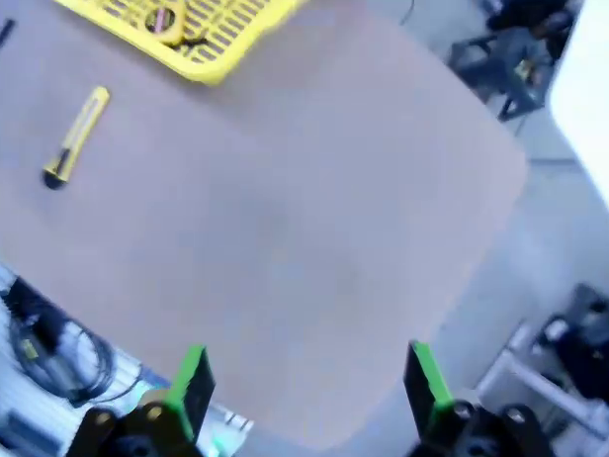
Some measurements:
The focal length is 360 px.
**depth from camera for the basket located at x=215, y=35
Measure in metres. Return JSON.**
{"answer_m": 0.40}

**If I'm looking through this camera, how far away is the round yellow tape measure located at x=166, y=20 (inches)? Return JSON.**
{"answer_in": 14}

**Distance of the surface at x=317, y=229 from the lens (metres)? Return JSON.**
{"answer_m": 0.46}

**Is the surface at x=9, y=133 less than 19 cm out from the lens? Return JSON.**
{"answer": false}

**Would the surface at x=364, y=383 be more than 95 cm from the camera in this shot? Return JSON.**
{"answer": false}

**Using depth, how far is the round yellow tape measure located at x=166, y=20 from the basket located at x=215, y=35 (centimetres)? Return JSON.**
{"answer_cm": 7}

